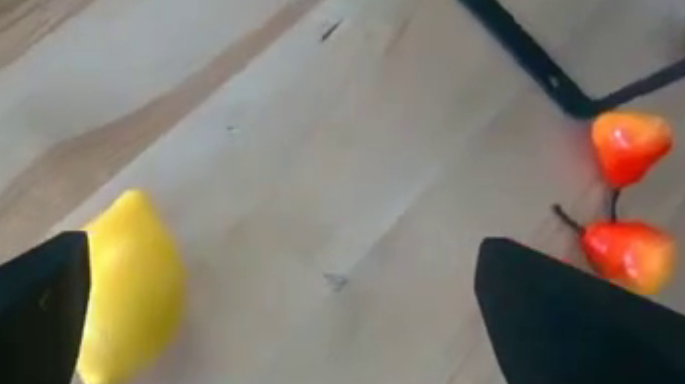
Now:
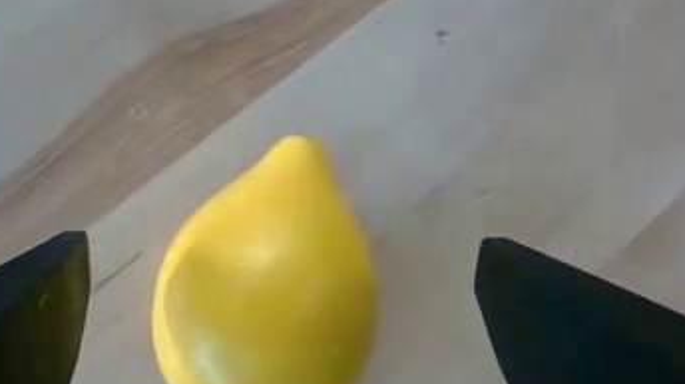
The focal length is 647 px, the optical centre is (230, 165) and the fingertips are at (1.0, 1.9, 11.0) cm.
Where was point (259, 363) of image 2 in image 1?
[113, 317]
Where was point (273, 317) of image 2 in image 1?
[121, 292]
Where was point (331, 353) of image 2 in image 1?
[158, 313]
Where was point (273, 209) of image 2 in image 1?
[120, 234]
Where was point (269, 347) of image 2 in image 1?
[119, 309]
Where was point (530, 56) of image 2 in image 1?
[290, 137]
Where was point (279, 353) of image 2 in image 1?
[125, 311]
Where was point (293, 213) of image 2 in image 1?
[133, 236]
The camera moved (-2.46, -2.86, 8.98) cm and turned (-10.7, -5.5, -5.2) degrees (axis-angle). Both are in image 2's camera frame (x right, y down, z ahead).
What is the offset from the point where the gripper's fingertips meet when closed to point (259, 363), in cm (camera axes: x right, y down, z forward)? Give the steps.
Same point in image 1: (113, 317)
Lens distortion: small
Corrected for the turn = (113, 317) rotated by (10.7, 5.5, 5.2) degrees = (171, 184)
Disparity in y = 184 − 363 = -179 px
Pixels from centre = 184 − 165 = 19 px
Depth = (focal length × move down − pixels from centre × move ahead) / disparity = (647 × (-2.86) − 19 × 8.98) / (-179) = (-1850.42 − 170.62) / (-179) = -2021.04 / (-179) = 11.3 cm
Right of the camera = (x − centre x) × depth / focal length = (259 − 230) × 11.3 / 647 = 0.5 cm
Down from the camera = (y − centre y) × depth / focal length = (363 − 165) × 11.3 / 647 = 3.5 cm
Offset = (right, down, depth) − fingertips = (0.5, 3.5, 11.3) − (1.0, 1.9, 11.0) = (-0.5, 1.6, 0.3) cm
Would the fingertips close on that exact spot? maybe
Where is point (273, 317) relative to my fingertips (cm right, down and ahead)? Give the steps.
Same point in image 1: (121, 292)
Lens distortion: small
Corrected for the turn = (121, 292) rotated by (10.7, 5.5, 5.2) degrees = (180, 162)
Disparity in y = 162 − 317 = -155 px
Pixels from centre = 162 − 165 = -3 px
Depth = (focal length × move down − pixels from centre × move ahead) / disparity = (647 × (-2.86) − (-3) × 8.98) / (-155) = (-1850.42 − (-26.94)) / (-155) = -1823.48 / (-155) = 11.8 cm
Right of the camera = (x − centre x) × depth / focal length = (273 − 230) × 11.8 / 647 = 0.8 cm
Down from the camera = (y − centre y) × depth / focal length = (317 − 165) × 11.8 / 647 = 2.8 cm
Offset = (right, down, depth) − fingertips = (0.8, 2.8, 11.8) − (1.0, 1.9, 11.0) = (-0.2, 0.9, 0.8) cm
Would the fingertips close on that exact spot? maybe
